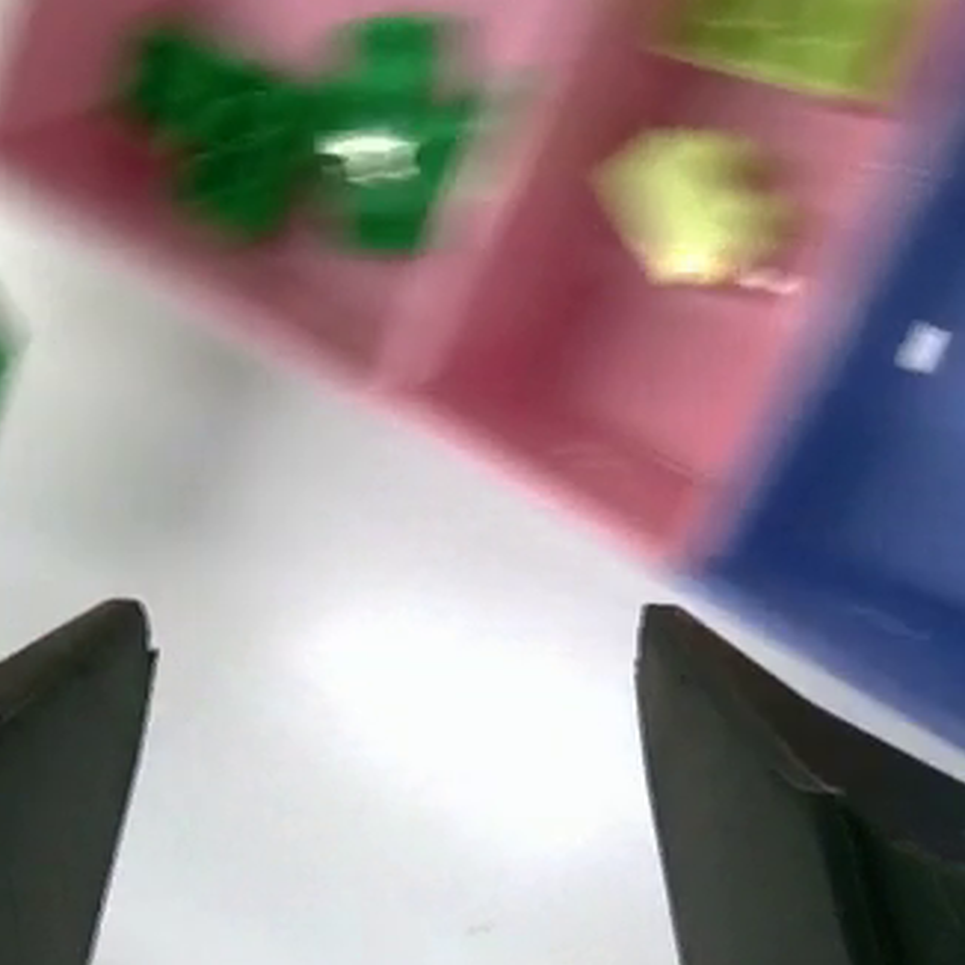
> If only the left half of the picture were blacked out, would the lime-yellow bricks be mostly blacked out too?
no
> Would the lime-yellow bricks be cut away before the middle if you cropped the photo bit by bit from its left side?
no
